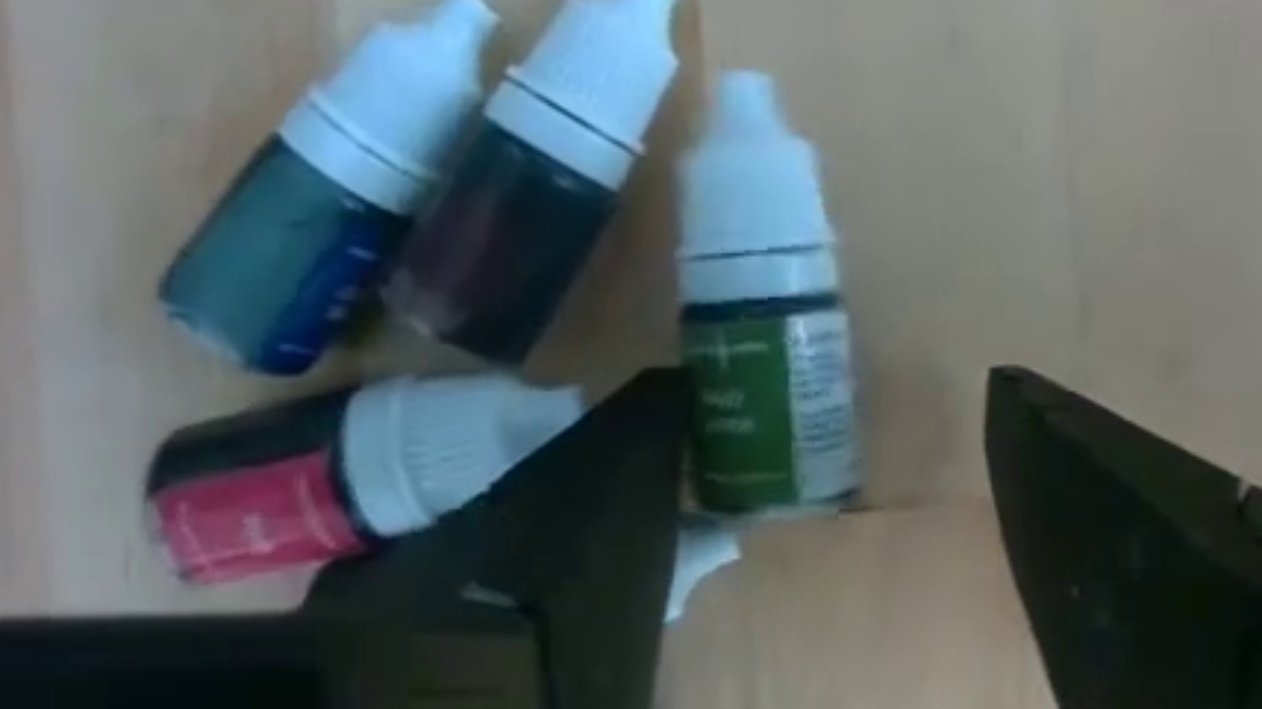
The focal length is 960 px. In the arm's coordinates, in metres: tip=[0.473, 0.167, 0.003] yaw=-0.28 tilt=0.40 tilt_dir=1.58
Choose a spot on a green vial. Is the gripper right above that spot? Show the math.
Green vial: pixel (766, 372)
Spot straight below the gripper: (854, 417)
Gap right in the image ≈ -0.009 m
Gap up in the image ≈ 0.006 m
Image right, in the arm's axes = (cos(yaw), sin(yaw)) = (cos(-0.28), sin(-0.28)) = (0.961, -0.276)
Image up, in the arm's axes = (-sin(yaw), cos(yaw)) = (0.276, 0.961)
Move = gap right × image right + gap up × image up = -0.009 × (0.961, -0.276) + 0.006 × (0.276, 0.961) = (-0.007, 0.008) m
New position = tip + move = (0.473, 0.167) + (-0.007, 0.008) = (0.466, 0.175) m
Length of the move = √((-0.007)² + 0.008²) = 0.011 m
Lined up (within 0.02 m)? 0.011 < 0.02, so yes
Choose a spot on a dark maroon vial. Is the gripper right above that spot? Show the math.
Dark maroon vial: pixel (533, 201)
Spot straight below the gripper: (854, 417)
Gap right in the image ≈ -0.034 m
Gap up in the image ≈ 0.024 m
Image right, in the arm's axes = (cos(yaw), sin(yaw)) = (cos(-0.28), sin(-0.28)) = (0.961, -0.276)
Image up, in the arm's axes = (-sin(yaw), cos(yaw)) = (0.276, 0.961)
Move = gap right × image right + gap up × image up = -0.034 × (0.961, -0.276) + 0.024 × (0.276, 0.961) = (-0.026, 0.032) m
New position = tip + move = (0.473, 0.167) + (-0.026, 0.032) = (0.447, 0.199) m
Length of the move = √((-0.026)² + 0.032²) = 0.041 m
Lined up (within 0.02 m)? 0.041 ≥ 0.02, so no
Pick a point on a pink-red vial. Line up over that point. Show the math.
Pink-red vial: pixel (310, 481)
Spot straight below the gripper: (854, 417)
Gap right in the image ≈ -0.058 m
Gap up in the image ≈ -0.006 m
Image right, in the arm's axes = (cos(yaw), sin(yaw)) = (cos(-0.28), sin(-0.28)) = (0.961, -0.276)
Image up, in the arm's axes = (-sin(yaw), cos(yaw)) = (0.276, 0.961)
Move = gap right × image right + gap up × image up = -0.058 × (0.961, -0.276) + (-0.006) × (0.276, 0.961) = (-0.057, 0.010) m
New position = tip + move = (0.473, 0.167) + (-0.057, 0.010) = (0.416, 0.177) m
Length of the move = √((-0.057)² + 0.010²) = 0.058 m
Lined up before moving (within 0.02 m)? 0.058 ≥ 0.02, so no
